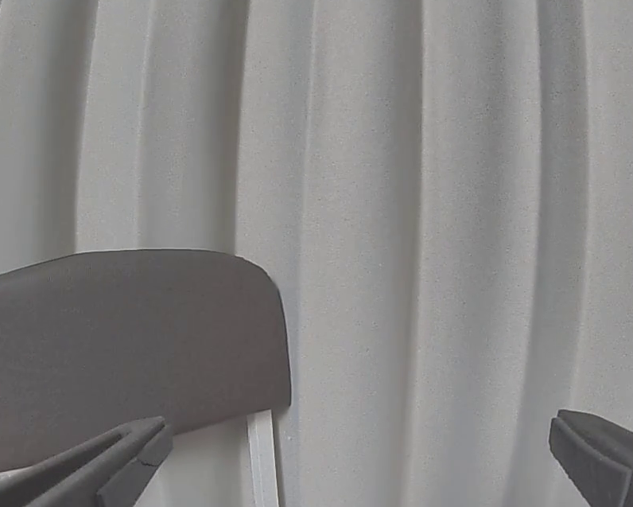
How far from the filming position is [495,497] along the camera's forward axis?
1.377ft

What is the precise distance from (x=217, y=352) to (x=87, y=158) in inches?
11.31

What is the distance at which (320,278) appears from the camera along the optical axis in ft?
1.515

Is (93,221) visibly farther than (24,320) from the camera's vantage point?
Yes

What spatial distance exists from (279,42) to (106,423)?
0.468 m

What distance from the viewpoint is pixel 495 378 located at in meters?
0.414

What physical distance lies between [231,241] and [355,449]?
307 millimetres

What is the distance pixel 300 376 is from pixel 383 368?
102 mm

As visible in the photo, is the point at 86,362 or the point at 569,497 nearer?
the point at 86,362

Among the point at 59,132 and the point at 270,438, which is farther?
the point at 270,438

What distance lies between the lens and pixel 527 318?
38.6 cm

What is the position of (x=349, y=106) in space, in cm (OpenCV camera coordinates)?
(3.5, -15.9, 42.8)

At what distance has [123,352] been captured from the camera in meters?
0.408

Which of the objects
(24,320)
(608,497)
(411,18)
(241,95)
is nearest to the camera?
(608,497)

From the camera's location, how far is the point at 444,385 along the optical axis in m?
0.475

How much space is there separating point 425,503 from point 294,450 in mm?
202

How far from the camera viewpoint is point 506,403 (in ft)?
1.332

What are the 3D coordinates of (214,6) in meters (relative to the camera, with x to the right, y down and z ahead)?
(-0.130, -0.298, 0.447)

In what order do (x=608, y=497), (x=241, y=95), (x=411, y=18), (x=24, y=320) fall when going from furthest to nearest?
(x=241, y=95) > (x=411, y=18) > (x=24, y=320) > (x=608, y=497)

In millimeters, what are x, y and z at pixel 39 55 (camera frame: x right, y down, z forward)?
(-353, -239, 428)

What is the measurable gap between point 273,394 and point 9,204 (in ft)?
1.316

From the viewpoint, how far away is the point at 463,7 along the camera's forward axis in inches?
15.31

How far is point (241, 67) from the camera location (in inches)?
19.00
